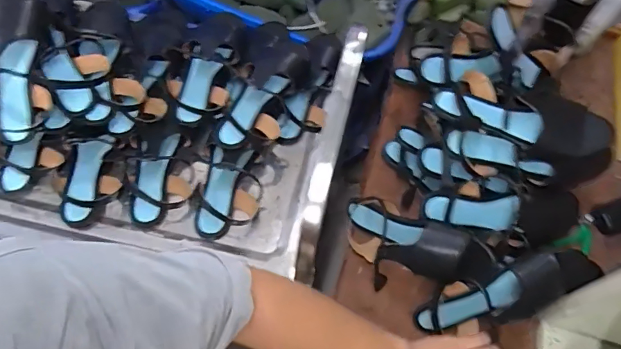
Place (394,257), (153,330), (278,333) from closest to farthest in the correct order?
(153,330) < (278,333) < (394,257)

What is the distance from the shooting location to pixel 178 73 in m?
0.805

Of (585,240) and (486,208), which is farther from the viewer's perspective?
(585,240)

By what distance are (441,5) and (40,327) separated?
0.883m

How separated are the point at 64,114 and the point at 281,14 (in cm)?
52.4

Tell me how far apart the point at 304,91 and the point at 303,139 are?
86mm

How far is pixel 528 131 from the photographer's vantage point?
62.2 centimetres

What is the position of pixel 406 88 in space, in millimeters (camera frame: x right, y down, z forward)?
(183, -164, 873)

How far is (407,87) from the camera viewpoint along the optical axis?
87.4cm

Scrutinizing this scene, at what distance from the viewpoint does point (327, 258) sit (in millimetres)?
1354

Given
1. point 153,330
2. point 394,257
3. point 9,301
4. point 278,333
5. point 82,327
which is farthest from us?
point 394,257

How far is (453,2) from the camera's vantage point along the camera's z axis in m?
0.888

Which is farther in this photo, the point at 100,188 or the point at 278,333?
the point at 100,188

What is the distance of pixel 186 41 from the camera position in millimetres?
782

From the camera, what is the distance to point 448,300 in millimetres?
638

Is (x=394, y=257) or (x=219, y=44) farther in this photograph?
(x=219, y=44)

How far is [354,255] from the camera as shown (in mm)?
710

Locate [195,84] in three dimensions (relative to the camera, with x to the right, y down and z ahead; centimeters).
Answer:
(-18.7, -14.6, 74.5)

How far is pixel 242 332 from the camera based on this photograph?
0.449m

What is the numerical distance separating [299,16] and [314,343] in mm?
735

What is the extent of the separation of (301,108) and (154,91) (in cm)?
24.5

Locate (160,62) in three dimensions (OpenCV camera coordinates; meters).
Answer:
(-0.260, -0.194, 0.795)

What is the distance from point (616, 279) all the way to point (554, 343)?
173mm
